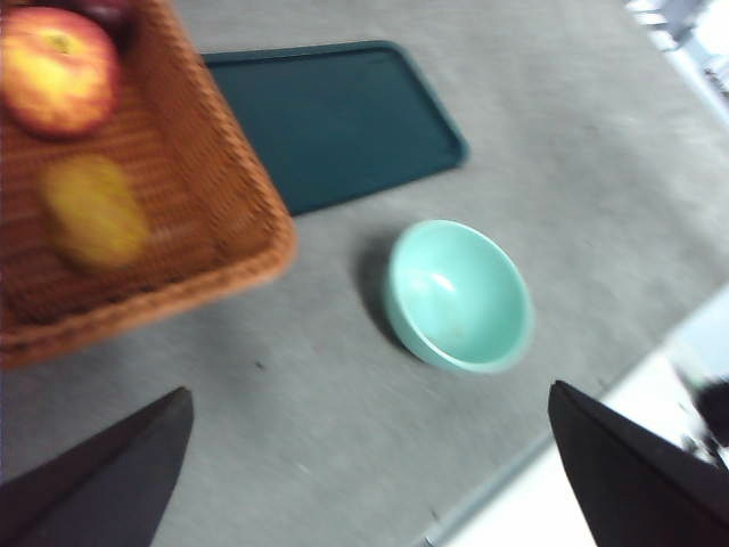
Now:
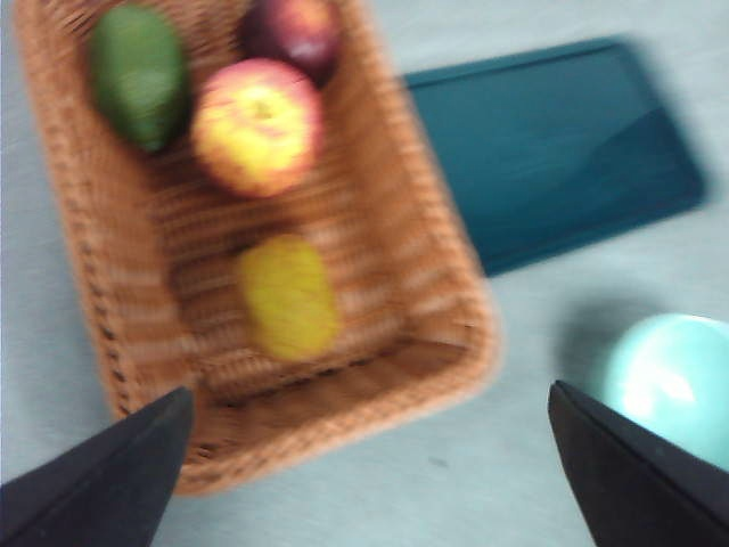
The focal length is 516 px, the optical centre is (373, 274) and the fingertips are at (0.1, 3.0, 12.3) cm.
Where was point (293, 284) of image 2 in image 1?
[96, 189]
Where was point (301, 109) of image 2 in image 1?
[97, 47]
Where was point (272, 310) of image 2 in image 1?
[76, 212]
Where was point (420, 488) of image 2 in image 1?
[245, 387]
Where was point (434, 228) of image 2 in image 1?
[230, 151]
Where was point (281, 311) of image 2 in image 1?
[86, 213]
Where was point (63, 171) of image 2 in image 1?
out of view
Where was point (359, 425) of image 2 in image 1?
[167, 302]
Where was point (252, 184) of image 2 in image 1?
[52, 113]
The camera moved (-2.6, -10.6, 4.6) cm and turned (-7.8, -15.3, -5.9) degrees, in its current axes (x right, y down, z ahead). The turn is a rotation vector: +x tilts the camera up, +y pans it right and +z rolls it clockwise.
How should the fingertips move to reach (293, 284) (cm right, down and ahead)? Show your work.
In image 1: (96, 189)
Lens distortion: small
Corrected for the turn = (96, 189) rotated by (7.8, 15.3, 5.9) degrees = (261, 107)
Parallax in y = 107 − 284 = -177 px
Pixels from centre = 107 − 274 = -167 px
Depth = (focal length × move down − pixels from centre × move ahead) ÷ parallax = (516 × (-10.6) − (-167) × 4.6) ÷ (-177) = (-5469.6 − (-768.2)) ÷ (-177) = -4701.4 ÷ (-177) = 26.6 cm
Right of the camera = (x − centre x) × depth ÷ focal length = (293 − 373) × 26.6 ÷ 516 = -4.1 cm
Down from the camera = (y − centre y) × depth ÷ focal length = (284 − 274) × 26.6 ÷ 516 = 0.5 cm
Offset = (right, down, depth) − fingertips = (-4.1, 0.5, 26.6) − (0.1, 3.0, 12.3) = (-4.2, -2.5, 14.3) cm
Between the fingers? no
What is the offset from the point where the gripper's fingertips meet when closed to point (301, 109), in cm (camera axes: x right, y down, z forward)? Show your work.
In image 1: (97, 47)
Lens distortion: small
Corrected for the turn = (97, 47) rotated by (7.8, 15.3, 5.9) degrees = (269, -36)
Parallax in y = -36 − 109 = -145 px
Pixels from centre = -36 − 274 = -310 px
Depth = (focal length × move down − pixels from centre × move ahead) ÷ parallax = (516 × (-10.6) − (-310) × 4.6) ÷ (-145) = (-5469.6 − (-1426)) ÷ (-145) = -4043.6 ÷ (-145) = 27.9 cm
Right of the camera = (x − centre x) × depth ÷ focal length = (301 − 373) × 27.9 ÷ 516 = -3.9 cm
Down from the camera = (y − centre y) × depth ÷ focal length = (109 − 274) × 27.9 ÷ 516 = -8.9 cm
Offset = (right, down, depth) − fingertips = (-3.9, -8.9, 27.9) − (0.1, 3.0, 12.3) = (-4.0, -11.9, 15.6) cm
Between the fingers? no
